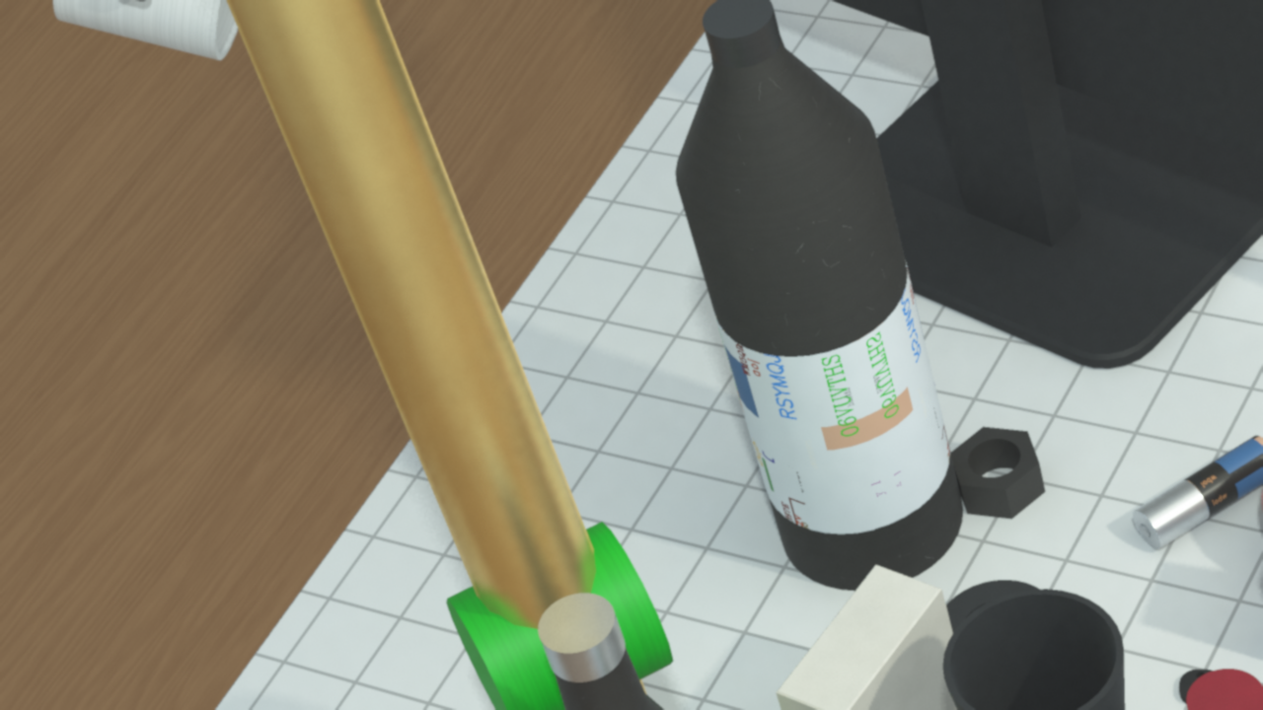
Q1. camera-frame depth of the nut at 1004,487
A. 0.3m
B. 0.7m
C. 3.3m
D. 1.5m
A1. D

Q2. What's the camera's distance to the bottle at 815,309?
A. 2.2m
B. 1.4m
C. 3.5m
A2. B

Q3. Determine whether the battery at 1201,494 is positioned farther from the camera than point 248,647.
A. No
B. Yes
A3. A

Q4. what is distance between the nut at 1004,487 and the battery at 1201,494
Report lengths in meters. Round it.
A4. 0.1m

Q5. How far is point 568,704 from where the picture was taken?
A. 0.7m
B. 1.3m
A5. B

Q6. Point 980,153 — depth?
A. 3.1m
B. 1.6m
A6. B

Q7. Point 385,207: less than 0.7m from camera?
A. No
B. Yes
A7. A

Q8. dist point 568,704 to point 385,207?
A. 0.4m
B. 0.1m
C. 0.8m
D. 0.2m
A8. D

